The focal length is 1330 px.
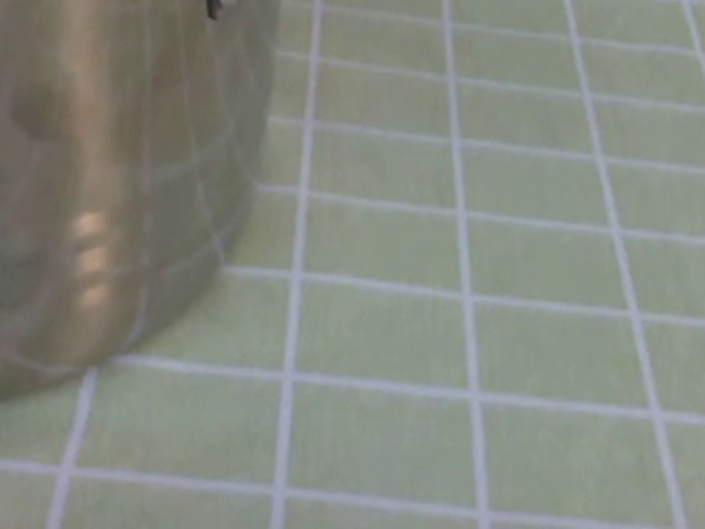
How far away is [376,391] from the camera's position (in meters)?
0.34

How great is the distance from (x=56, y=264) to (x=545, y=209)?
0.566 feet

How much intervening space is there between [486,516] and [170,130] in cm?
11.8

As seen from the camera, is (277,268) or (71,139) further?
(277,268)

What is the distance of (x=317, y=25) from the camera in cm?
47.2

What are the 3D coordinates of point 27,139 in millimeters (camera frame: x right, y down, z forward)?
(-65, -25, 270)

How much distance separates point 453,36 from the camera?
0.48 meters

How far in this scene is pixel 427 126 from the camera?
0.44m

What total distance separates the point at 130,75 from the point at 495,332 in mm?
138

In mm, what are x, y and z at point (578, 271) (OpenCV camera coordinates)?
(67, 2, 395)

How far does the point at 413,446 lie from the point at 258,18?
111 millimetres

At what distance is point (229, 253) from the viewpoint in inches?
14.75

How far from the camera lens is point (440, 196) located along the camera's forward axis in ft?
1.35

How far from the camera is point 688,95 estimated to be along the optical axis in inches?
18.77

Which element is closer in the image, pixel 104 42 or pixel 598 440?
pixel 104 42

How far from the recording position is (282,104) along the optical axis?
0.43 m

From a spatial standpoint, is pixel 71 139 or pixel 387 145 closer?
pixel 71 139

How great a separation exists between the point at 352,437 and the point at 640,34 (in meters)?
0.24

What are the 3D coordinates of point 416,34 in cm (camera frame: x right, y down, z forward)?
(2.3, -8.2, 47.9)

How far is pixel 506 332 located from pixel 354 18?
0.16 m

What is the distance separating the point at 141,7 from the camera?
0.27 m
